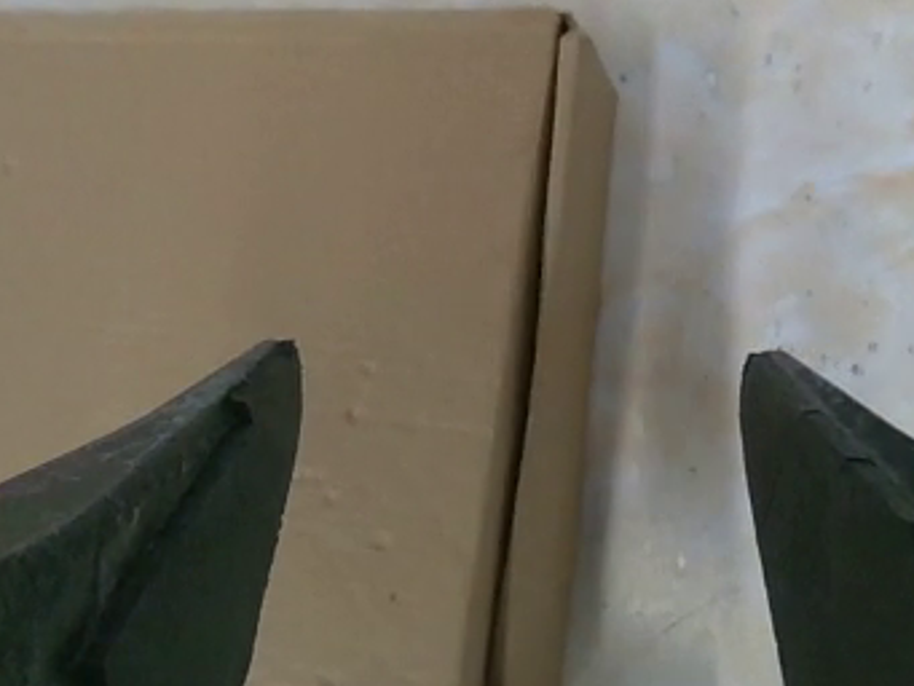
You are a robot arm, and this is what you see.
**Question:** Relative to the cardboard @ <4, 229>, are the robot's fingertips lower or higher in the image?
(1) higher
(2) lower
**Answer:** 2

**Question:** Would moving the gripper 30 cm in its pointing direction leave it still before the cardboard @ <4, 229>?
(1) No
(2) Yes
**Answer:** 1

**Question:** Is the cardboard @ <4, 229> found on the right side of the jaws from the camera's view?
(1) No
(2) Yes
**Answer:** 1

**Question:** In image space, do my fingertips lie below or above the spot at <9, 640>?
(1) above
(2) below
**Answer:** 1

